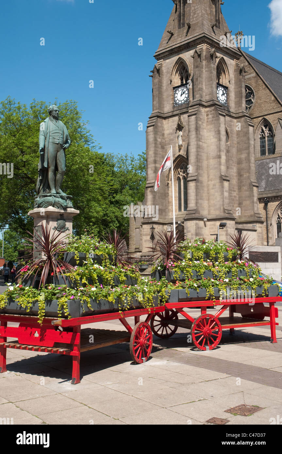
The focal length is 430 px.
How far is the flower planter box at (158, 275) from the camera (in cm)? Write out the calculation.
Edge pixels: (150, 275), (165, 275)
Actual span ≈ 30.8 cm
Span in pixels = 165 - 150 = 15 px
Depth = focal length × actual span / span in pixels = 430 × 30.8 / 15 = 882.9 cm
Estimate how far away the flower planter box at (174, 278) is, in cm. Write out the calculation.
Edge pixels: (165, 276), (185, 276)
Actual span ≈ 38.8 cm
Span in pixels = 185 - 165 = 20 px
Depth = focal length × actual span / span in pixels = 430 × 38.8 / 20 = 834.2 cm
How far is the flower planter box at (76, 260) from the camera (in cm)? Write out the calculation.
Edge pixels: (63, 258), (86, 260)
Actual span ≈ 36.3 cm
Span in pixels = √((86 - 63)² + (260 - 258)²) = 23 px
Depth = focal length × actual span / span in pixels = 430 × 36.3 / 23 = 678.7 cm
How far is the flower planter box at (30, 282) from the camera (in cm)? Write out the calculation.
Edge pixels: (23, 280), (39, 283)
Actual span ≈ 26.7 cm
Span in pixels = √((39 - 23)² + (283 - 280)²) = 16 px
Depth = focal length × actual span / span in pixels = 430 × 26.7 / 16 = 717.6 cm
